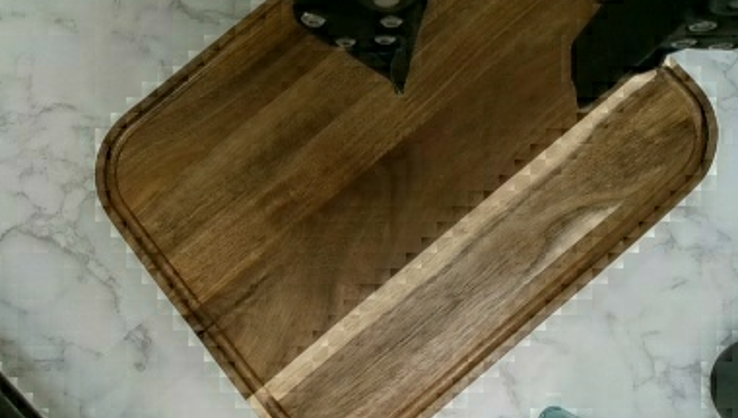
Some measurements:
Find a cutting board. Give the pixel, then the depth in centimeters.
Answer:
[344, 226], 43.5 centimeters
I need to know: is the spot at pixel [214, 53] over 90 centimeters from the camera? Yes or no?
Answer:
No.
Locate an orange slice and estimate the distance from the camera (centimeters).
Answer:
Orange slice not visible.
